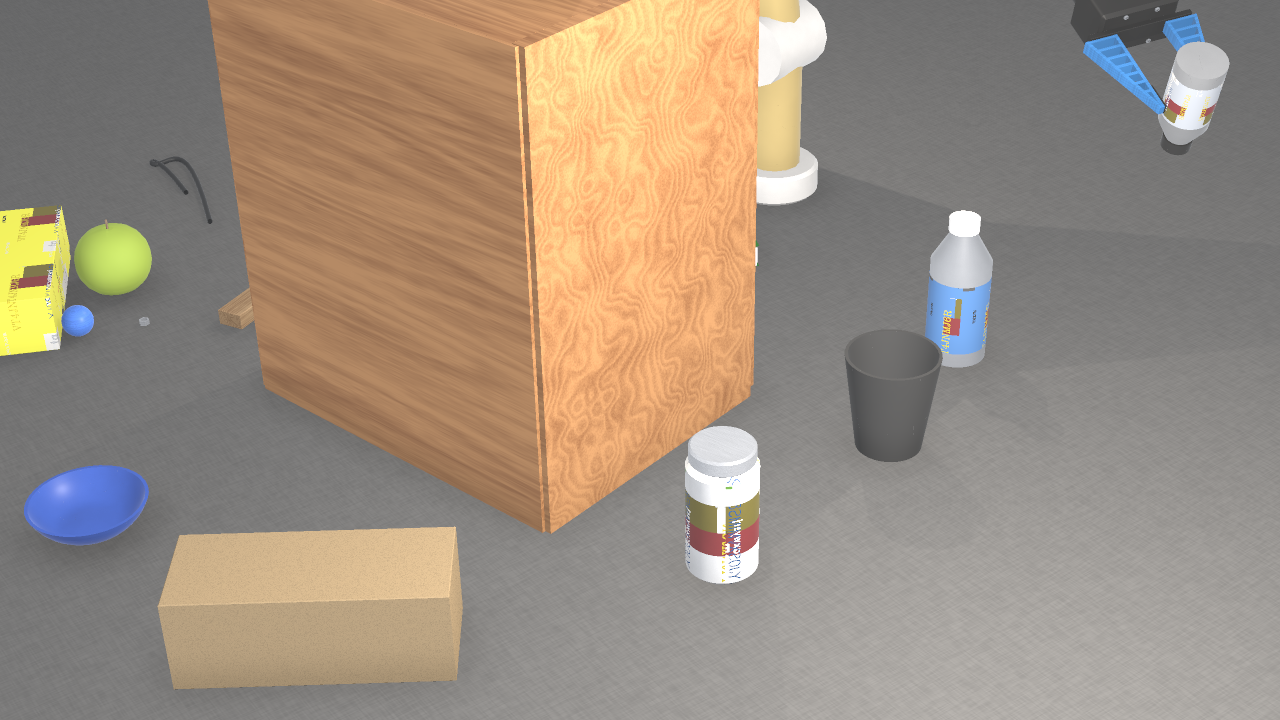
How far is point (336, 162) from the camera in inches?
64.19

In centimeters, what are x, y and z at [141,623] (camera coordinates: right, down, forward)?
(-41.2, 21.8, 156.3)

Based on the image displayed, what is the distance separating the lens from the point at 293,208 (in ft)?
5.588

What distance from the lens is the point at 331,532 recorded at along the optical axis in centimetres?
152.3

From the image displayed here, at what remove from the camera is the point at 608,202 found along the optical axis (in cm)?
156.1

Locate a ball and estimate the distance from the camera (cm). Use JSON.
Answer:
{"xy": [77, 320], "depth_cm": 193.8}

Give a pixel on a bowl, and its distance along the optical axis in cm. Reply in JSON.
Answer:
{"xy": [87, 504], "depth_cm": 169.9}

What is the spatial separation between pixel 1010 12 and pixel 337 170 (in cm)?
134.1

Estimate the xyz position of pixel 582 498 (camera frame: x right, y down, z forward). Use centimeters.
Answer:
(-5.1, 12.3, 167.6)

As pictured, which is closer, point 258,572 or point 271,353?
point 258,572

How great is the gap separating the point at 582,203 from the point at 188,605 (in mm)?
442

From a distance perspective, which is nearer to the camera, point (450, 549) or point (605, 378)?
point (450, 549)

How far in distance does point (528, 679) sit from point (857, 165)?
38.37 inches

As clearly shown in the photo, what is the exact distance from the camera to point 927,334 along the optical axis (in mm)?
1883

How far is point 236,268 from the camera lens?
81.76 inches

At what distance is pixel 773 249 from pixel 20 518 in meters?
0.849

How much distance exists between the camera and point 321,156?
1.641 metres

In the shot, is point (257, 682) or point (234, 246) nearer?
point (257, 682)

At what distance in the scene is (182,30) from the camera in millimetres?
2672
